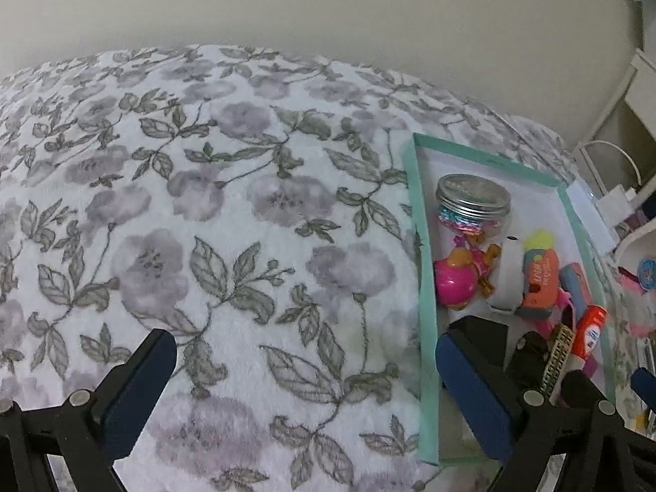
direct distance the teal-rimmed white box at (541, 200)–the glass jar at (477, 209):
186 millimeters
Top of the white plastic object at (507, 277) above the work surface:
51 millimeters
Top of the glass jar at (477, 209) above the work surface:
49 millimeters
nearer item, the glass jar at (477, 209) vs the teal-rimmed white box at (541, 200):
the glass jar
